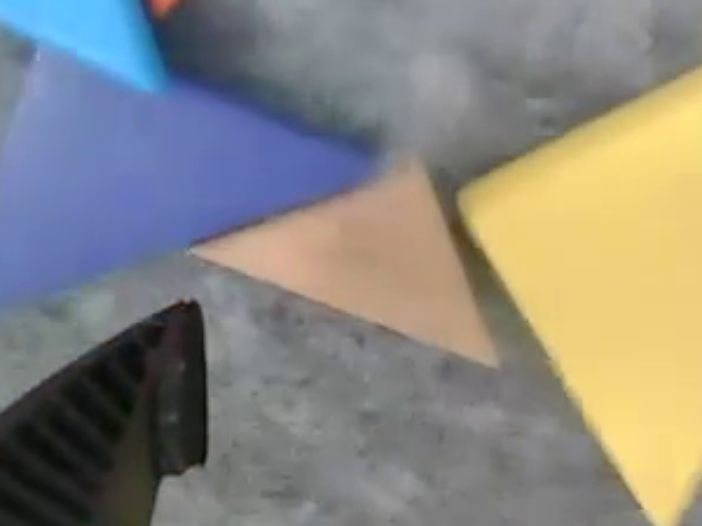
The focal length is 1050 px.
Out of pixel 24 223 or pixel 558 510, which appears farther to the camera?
pixel 558 510

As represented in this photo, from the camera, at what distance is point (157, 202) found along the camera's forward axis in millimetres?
144

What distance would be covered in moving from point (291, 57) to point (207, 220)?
2.5cm

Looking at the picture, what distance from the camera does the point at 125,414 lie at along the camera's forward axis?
0.11m

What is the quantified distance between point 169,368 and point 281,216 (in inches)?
1.51

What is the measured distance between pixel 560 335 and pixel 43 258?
7.4 centimetres

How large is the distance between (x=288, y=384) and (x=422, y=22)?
0.206 ft

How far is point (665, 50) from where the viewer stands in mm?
145

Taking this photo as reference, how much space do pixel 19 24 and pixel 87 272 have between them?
0.04m

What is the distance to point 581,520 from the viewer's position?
0.615 ft

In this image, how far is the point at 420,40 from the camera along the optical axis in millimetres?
142

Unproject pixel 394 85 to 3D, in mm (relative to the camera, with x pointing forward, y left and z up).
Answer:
(145, -6, 25)

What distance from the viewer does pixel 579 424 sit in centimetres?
17.7

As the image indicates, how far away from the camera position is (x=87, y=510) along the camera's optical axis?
94 millimetres

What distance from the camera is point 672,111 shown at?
0.453 ft

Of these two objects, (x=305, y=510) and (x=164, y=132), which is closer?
(x=164, y=132)

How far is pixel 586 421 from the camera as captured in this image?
0.580 ft

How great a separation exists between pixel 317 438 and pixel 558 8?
7.9 centimetres

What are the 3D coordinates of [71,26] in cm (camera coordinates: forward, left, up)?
(12.5, 3.4, 2.9)

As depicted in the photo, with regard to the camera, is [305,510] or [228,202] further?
[305,510]

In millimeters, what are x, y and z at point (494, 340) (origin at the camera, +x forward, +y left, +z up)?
(168, -22, -12)
